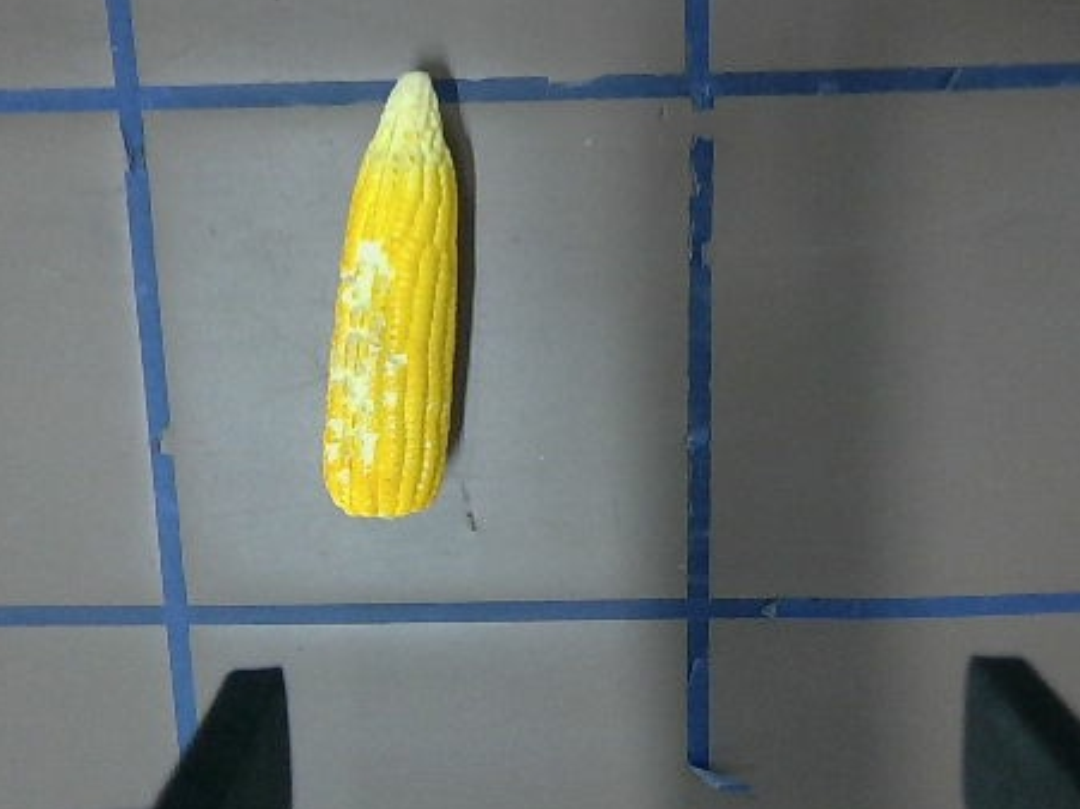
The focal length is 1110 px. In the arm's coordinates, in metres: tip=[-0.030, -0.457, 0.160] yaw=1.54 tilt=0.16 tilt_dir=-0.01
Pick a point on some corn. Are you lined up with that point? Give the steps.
Corn: at (393, 312)
Where the gripper would land: (561, 264)
Error right in the image ≈ -0.060 m
Error up in the image ≈ -0.011 m
Image right, in the arm's axes = (cos(yaw), sin(yaw)) = (cos(1.54), sin(1.54)) = (0.031, 1.000)
Image up, in the arm's axes = (-sin(yaw), cos(yaw)) = (-1.000, 0.031)
Move = error right × image right + error up × image up = -0.060 × (0.031, 1.000) + (-0.011) × (-1.000, 0.031) = (0.009, -0.060) m
New position = tip + move = (-0.030, -0.457) + (0.009, -0.060) = (-0.021, -0.517) m
Length of the move = √(0.009² + (-0.060)²) = 0.061 m
Lined up (within 0.02 m)? 0.061 ≥ 0.02, so no
